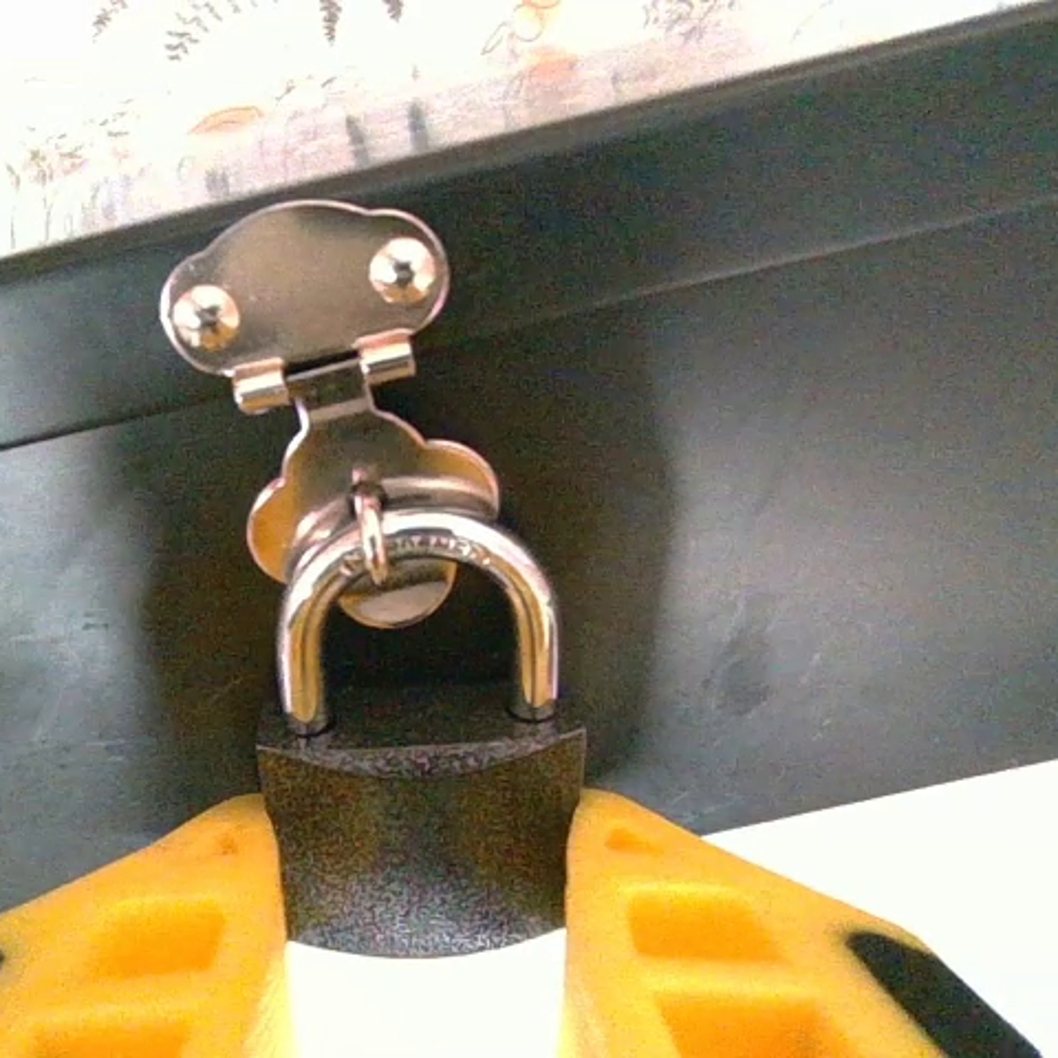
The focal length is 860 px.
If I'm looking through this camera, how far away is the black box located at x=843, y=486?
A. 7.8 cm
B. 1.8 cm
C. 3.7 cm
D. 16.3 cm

A

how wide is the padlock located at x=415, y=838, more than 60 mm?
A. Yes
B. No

B

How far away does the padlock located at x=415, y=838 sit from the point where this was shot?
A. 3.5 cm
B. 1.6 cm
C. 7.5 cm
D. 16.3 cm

C

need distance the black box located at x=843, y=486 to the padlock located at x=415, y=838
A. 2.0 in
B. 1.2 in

A

